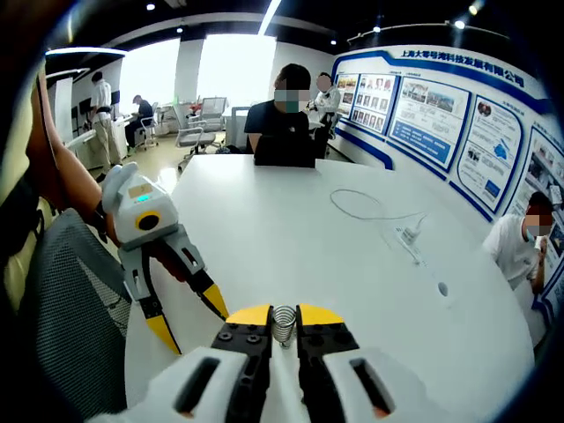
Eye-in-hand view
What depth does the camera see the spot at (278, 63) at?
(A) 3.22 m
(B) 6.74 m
(A) 3.22 m
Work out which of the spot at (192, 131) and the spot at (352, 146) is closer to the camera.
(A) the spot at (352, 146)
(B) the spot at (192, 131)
(B) the spot at (192, 131)
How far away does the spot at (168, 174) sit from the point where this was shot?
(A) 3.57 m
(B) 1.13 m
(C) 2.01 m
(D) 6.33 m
(C) 2.01 m
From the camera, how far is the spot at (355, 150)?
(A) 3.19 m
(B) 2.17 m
(A) 3.19 m
